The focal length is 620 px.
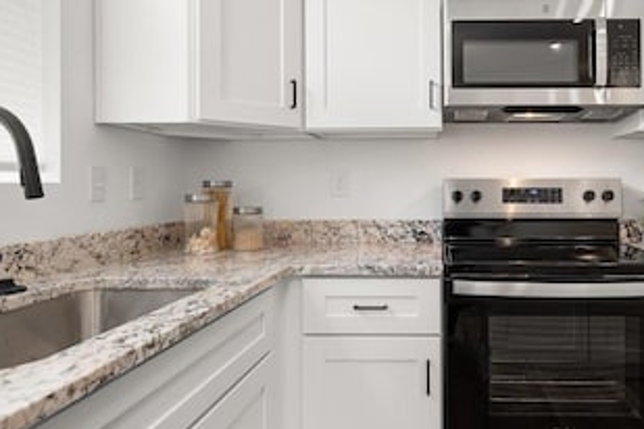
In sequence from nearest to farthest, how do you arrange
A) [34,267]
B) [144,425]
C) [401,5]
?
[144,425] → [34,267] → [401,5]

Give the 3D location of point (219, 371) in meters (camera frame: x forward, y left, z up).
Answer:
(1.54, 0.23, -0.37)

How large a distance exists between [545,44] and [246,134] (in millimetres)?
1215

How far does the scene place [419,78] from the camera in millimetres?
2253

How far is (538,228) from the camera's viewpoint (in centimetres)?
242

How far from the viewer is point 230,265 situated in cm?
211

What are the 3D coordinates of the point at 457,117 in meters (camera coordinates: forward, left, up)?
(2.42, -0.55, 0.39)

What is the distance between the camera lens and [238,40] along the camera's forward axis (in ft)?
7.16

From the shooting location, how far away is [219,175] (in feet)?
9.18

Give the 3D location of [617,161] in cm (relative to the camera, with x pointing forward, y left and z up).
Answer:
(245, -126, 23)

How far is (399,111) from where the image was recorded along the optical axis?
7.46ft

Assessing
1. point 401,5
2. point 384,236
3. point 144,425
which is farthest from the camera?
point 384,236

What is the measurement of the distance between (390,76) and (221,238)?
0.95m

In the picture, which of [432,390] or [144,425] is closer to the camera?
[144,425]

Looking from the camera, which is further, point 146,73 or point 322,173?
point 322,173

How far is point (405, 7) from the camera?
87.9 inches

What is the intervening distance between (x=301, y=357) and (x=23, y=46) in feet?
4.10

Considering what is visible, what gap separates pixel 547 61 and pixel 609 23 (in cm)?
26

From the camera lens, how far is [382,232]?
265 cm

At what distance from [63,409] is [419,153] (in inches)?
76.5

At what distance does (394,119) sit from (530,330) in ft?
2.96

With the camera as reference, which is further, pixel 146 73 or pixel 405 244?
pixel 405 244

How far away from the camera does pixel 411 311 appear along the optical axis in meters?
2.03
